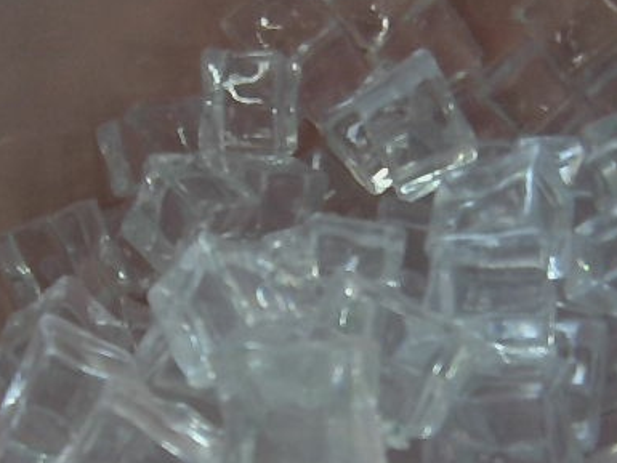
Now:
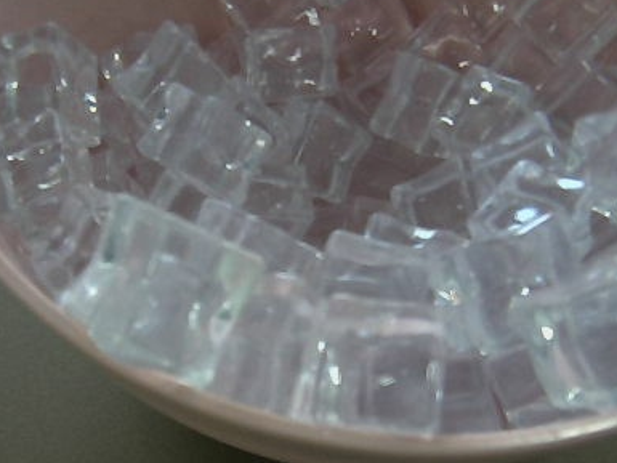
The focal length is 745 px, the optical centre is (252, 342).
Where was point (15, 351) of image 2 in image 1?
out of view
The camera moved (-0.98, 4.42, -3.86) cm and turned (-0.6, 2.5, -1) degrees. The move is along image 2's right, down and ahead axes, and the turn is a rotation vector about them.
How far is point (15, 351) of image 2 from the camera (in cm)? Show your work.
Match in image 1: out of view, so can't triangulate
Depth: about 23.0 cm
